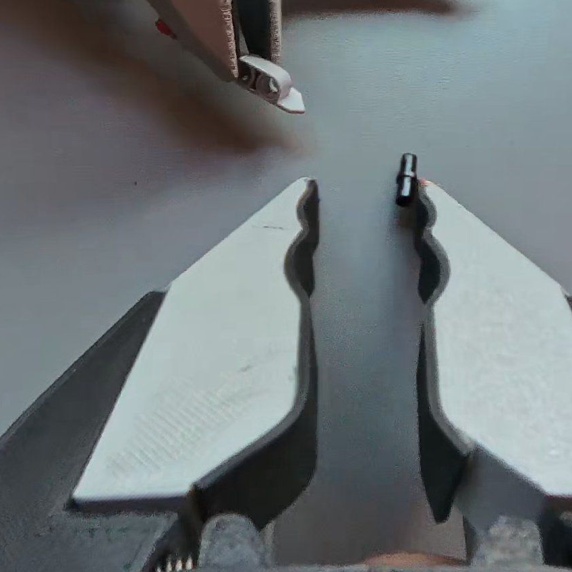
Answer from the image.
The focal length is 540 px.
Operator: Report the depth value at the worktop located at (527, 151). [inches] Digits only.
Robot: 6
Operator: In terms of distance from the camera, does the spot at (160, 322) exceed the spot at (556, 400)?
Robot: yes
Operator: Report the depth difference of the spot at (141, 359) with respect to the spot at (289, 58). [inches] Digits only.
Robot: -3
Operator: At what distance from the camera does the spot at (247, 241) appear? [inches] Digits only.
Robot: 4
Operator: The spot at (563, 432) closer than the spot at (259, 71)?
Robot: yes
